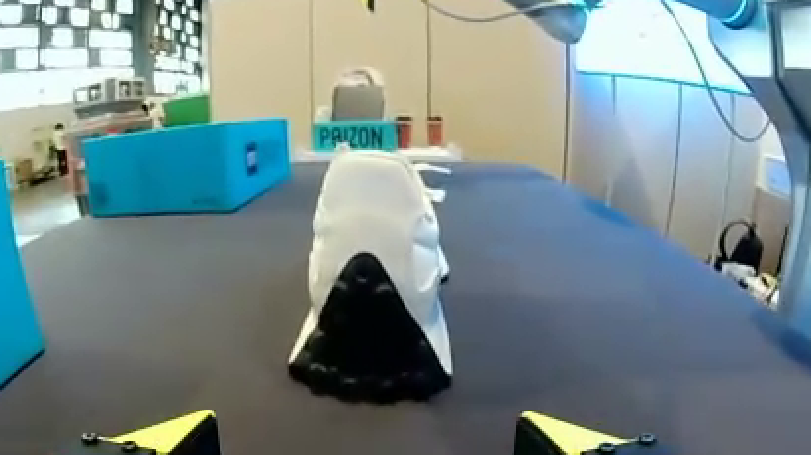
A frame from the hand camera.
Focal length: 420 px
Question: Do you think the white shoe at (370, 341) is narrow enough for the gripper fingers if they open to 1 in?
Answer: No.

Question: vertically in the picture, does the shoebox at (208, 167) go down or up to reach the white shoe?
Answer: Down.

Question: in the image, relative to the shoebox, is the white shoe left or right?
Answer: Right.

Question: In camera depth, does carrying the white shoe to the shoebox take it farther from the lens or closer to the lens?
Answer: Farther.

